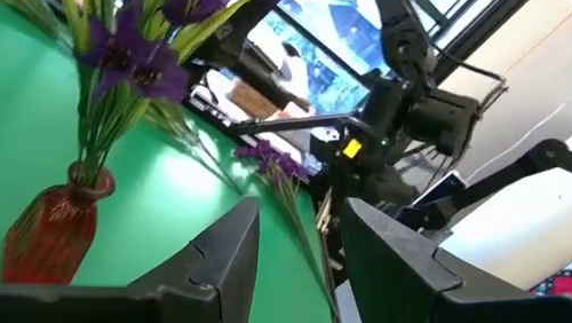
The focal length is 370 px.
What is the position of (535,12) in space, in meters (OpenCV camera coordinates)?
(1.836, -1.104, 2.806)

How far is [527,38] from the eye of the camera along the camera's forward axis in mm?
2913

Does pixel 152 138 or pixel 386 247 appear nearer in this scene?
pixel 386 247

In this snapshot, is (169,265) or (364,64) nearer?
(169,265)

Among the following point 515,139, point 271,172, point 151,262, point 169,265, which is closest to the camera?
point 169,265

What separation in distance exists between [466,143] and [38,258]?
50.3 cm

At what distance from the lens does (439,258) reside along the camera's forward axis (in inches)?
2.74

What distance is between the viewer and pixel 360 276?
87 mm

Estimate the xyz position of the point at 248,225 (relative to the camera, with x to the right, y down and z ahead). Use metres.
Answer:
(-0.009, 0.015, 0.086)

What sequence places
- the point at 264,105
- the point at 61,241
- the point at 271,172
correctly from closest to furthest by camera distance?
the point at 61,241, the point at 271,172, the point at 264,105

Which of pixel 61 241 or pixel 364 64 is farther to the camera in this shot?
pixel 364 64

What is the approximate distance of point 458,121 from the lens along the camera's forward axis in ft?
1.562

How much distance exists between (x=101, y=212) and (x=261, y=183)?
1.154ft

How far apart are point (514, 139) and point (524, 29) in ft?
3.047

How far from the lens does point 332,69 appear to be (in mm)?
3476

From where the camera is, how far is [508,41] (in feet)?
9.691

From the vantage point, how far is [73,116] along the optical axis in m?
0.457

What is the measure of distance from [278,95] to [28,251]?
85.3cm

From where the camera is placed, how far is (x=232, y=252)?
0.234 ft

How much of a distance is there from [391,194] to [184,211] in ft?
0.960

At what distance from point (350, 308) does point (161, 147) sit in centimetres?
39.6

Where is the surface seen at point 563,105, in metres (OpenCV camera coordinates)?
(2.223, -0.450, 3.108)

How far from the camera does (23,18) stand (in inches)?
20.82
